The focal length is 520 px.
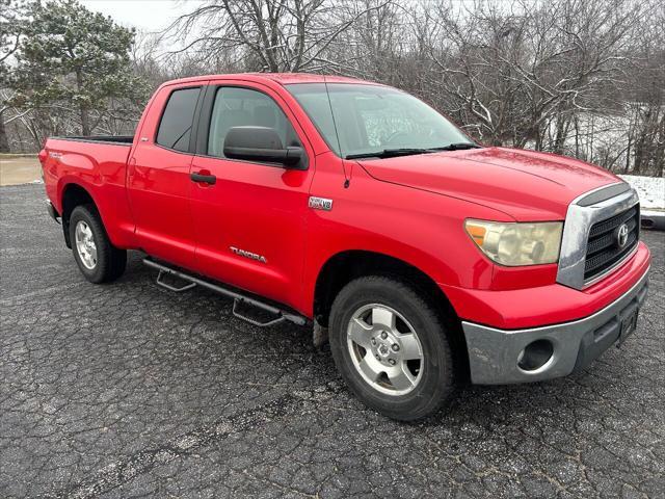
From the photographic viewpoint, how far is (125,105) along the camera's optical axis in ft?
91.4

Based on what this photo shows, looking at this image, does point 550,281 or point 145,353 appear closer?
point 550,281

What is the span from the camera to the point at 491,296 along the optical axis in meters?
2.26

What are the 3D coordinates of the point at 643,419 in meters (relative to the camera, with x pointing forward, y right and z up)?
(2.71, 1.64, -0.89)

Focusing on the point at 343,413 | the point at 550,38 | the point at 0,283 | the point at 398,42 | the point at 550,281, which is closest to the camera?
the point at 550,281

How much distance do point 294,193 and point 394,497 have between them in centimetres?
161

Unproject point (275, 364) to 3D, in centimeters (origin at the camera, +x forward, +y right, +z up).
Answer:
(339, -37, -75)

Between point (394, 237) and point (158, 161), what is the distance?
2.19 metres

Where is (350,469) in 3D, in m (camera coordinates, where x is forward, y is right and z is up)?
(2.39, 0.08, -1.02)

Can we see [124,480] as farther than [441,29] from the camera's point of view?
No

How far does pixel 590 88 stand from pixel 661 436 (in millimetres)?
10155

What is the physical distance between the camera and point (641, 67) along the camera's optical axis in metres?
11.2

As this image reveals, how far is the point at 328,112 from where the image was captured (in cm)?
315

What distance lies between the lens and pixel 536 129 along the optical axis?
11383 millimetres

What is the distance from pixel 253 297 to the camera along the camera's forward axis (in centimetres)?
351

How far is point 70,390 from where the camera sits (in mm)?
3098

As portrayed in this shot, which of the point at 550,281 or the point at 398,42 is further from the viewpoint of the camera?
the point at 398,42

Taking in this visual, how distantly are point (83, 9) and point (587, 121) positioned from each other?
25.6 m

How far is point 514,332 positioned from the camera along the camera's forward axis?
2.23 m

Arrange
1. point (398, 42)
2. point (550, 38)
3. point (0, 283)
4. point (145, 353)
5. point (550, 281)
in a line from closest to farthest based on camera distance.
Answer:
point (550, 281) → point (145, 353) → point (0, 283) → point (550, 38) → point (398, 42)

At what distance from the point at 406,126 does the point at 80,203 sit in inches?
132

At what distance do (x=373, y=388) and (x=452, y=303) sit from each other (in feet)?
2.43

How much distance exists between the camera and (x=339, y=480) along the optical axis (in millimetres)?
2322
